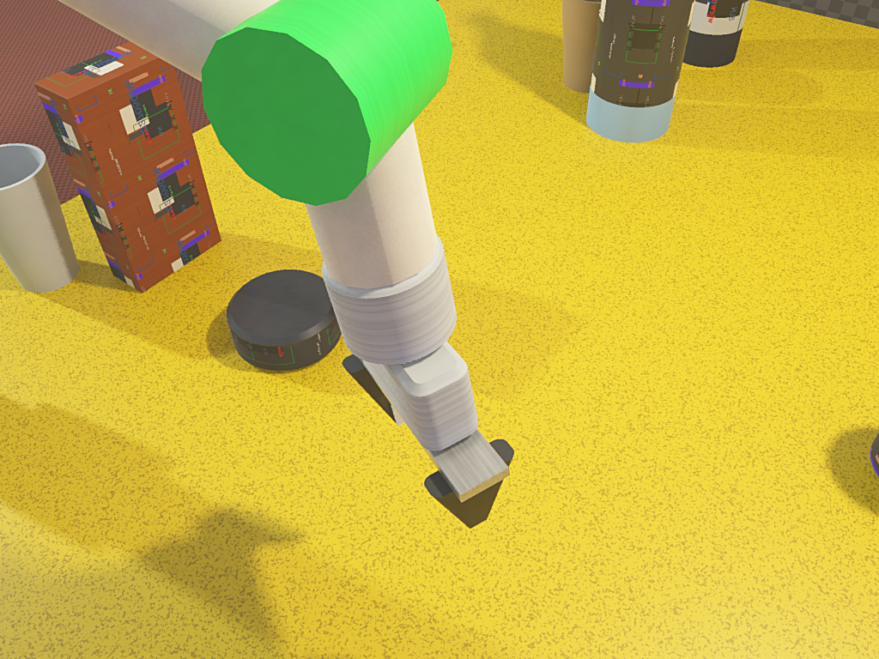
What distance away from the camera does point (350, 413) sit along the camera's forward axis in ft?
1.817

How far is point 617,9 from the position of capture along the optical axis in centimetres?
72.4

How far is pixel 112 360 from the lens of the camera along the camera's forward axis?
0.595 m

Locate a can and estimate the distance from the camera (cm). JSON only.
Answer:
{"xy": [283, 320], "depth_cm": 57.3}

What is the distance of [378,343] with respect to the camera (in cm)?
29.5

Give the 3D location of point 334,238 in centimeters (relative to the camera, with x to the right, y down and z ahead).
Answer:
(-3.6, -3.1, 26.8)

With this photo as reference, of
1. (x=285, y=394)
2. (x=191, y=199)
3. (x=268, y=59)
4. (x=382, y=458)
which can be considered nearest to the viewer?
(x=268, y=59)

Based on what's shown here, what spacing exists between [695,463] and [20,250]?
1.758ft

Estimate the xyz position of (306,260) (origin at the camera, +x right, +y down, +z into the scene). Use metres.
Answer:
(-0.117, -0.060, 0.678)

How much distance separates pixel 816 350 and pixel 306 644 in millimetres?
425

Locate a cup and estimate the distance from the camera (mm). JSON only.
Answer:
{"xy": [33, 221], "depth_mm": 604}

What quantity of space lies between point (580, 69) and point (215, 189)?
0.419m

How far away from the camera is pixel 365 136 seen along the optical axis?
22.0 centimetres

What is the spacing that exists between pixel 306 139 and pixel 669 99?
2.110 feet

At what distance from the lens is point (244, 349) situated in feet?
1.888

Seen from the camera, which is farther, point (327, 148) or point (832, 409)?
point (832, 409)

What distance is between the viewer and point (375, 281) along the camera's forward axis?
27.7 cm

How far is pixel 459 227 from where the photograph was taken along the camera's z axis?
0.707 metres

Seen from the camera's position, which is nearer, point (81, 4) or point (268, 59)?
point (268, 59)
